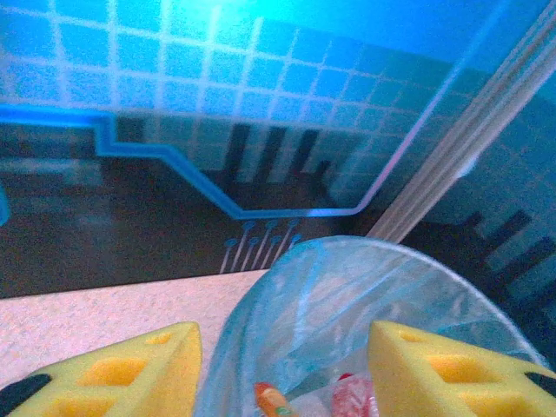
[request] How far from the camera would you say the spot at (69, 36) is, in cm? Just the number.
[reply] 25.2
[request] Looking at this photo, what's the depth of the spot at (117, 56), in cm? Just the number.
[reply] 27.2
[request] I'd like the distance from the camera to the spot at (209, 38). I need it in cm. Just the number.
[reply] 28.4
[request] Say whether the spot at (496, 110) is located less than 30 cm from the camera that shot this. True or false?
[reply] False.
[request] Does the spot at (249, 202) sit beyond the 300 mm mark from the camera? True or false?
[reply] True.
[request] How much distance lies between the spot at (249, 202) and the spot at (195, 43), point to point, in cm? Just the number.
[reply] 22.1
